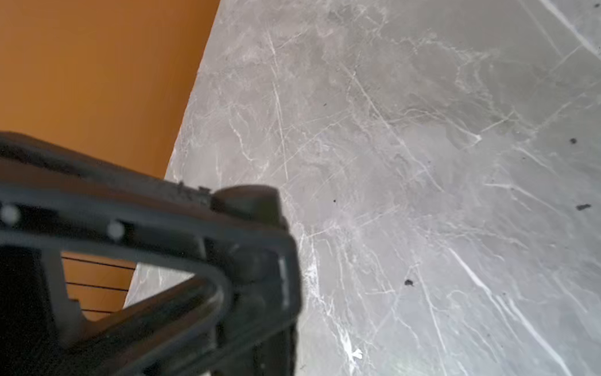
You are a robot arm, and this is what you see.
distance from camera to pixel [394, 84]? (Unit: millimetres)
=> Close to 310 mm.
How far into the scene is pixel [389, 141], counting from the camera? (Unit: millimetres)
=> About 298 mm.
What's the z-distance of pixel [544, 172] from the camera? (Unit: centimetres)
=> Estimated at 21.9 cm.
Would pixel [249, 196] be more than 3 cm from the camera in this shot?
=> Yes.
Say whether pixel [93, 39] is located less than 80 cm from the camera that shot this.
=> Yes.
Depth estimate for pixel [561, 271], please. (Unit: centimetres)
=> The depth is 20.1 cm.
